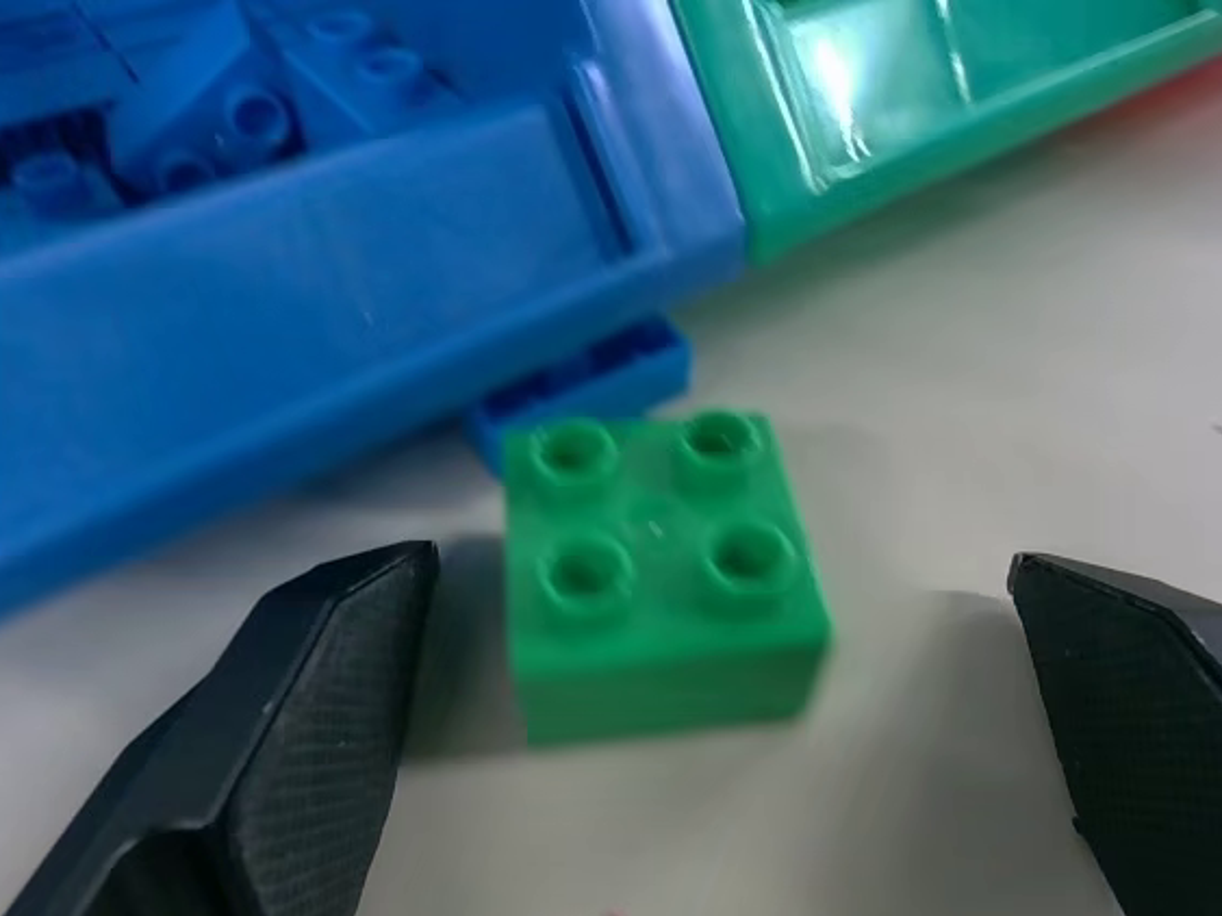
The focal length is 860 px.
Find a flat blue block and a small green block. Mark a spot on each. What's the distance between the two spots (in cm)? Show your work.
Flat blue block: pixel (591, 396), depth: about 11.0 cm
Small green block: pixel (663, 569), depth: about 8.7 cm
Offset in the image plane: about 2.3 cm
Depth offset = 11.0 - 8.7 = 2.3 cm
Straight-line distance = sqrt(offset in the image plane^2 + depth offset^2) = sqrt(2.3^2 + 2.3^2) = 3.3 cm
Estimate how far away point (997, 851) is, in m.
0.089
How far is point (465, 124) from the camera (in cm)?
9.1
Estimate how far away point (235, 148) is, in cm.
12.4
